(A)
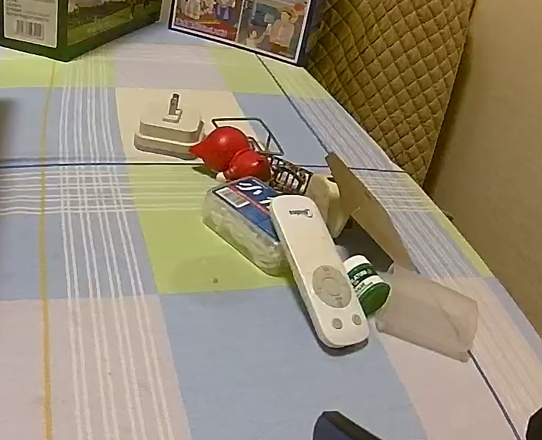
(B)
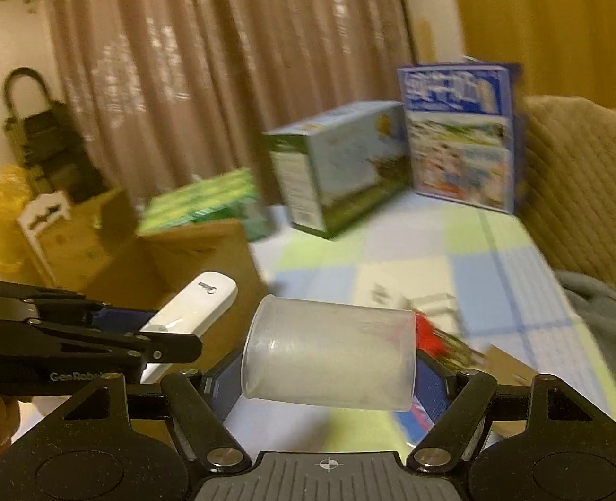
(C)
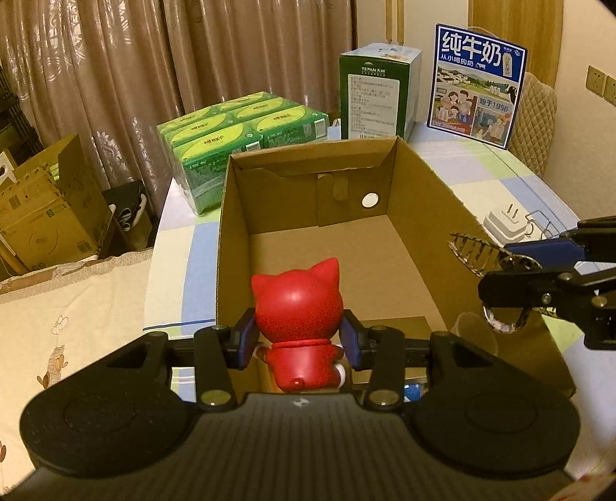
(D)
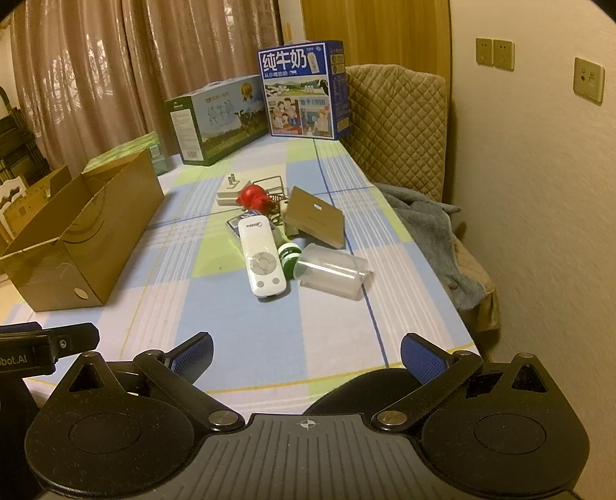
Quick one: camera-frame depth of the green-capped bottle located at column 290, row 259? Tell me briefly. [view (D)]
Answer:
0.339 metres or so.
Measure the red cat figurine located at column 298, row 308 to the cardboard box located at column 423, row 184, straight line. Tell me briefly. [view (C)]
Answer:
I'd say 0.235 metres.
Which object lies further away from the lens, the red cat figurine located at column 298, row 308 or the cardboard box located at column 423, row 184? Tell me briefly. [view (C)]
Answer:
It's the cardboard box.
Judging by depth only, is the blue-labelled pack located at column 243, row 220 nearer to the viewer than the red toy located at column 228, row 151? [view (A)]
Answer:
Yes
